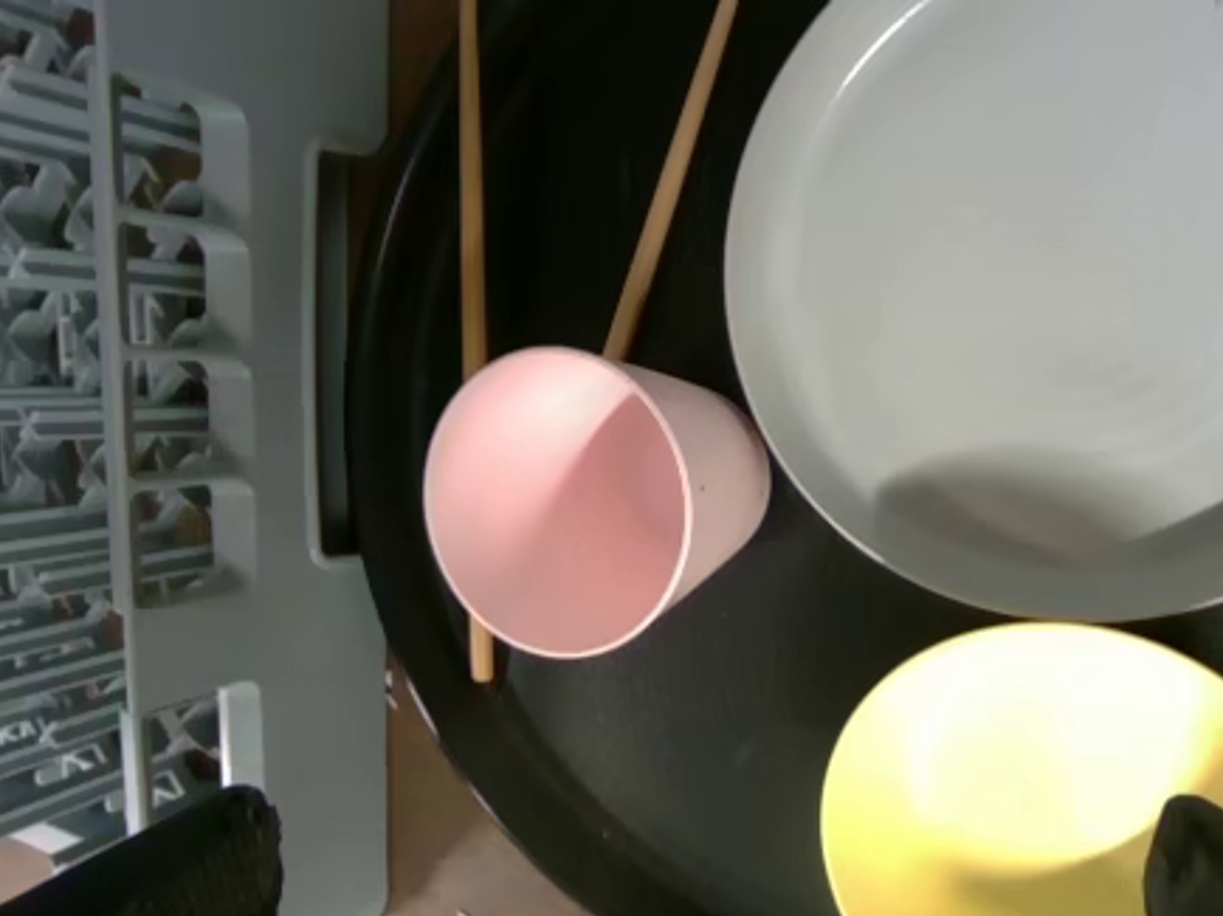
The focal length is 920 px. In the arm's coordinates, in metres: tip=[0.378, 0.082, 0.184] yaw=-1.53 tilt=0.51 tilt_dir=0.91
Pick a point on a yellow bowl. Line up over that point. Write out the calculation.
Yellow bowl: at (1018, 748)
Where the gripper would land: (964, 564)
Offset right in the image ≈ 0.017 m
Offset up in the image ≈ -0.055 m
Image right, in the arm's axes = (cos(yaw), sin(yaw)) = (cos(-1.53), sin(-1.53)) = (0.041, -0.999)
Image up, in the arm's axes = (-sin(yaw), cos(yaw)) = (0.999, 0.041)
Move = offset right × image right + offset up × image up = 0.017 × (0.041, -0.999) + (-0.055) × (0.999, 0.041) = (-0.054, -0.019) m
New position = tip + move = (0.378, 0.082) + (-0.054, -0.019) = (0.324, 0.063) m
Length of the move = √((-0.054)² + (-0.019)²) = 0.057 m
Already lined up (within 0.02 m)? 0.057 ≥ 0.02, so no
